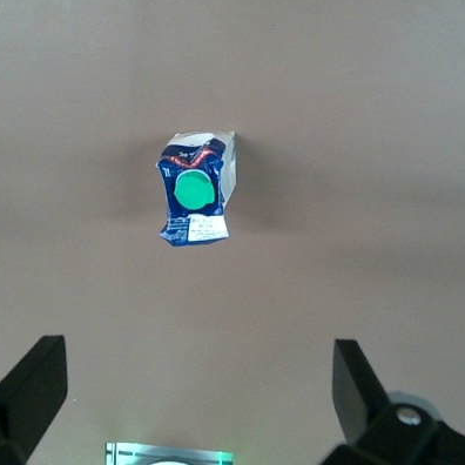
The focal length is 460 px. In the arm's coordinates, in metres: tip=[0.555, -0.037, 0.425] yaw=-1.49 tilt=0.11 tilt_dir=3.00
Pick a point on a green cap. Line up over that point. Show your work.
Green cap: pixel (193, 189)
Where the gripper would land: (224, 194)
Gap right in the image ≈ -0.026 m
Gap up in the image ≈ 0.007 m
Image right, in the arm's axes = (cos(yaw), sin(yaw)) = (cos(-1.49), sin(-1.49)) = (0.081, -0.997)
Image up, in the arm's axes = (-sin(yaw), cos(yaw)) = (0.997, 0.081)
Move = gap right × image right + gap up × image up = -0.026 × (0.081, -0.997) + 0.007 × (0.997, 0.081) = (0.005, 0.026) m
New position = tip + move = (0.555, -0.037) + (0.005, 0.026) = (0.560, -0.011) m
Length of the move = √(0.005² + 0.026²) = 0.026 m
Lined up before the move (within 0.02 m)? 0.026 ≥ 0.02, so no
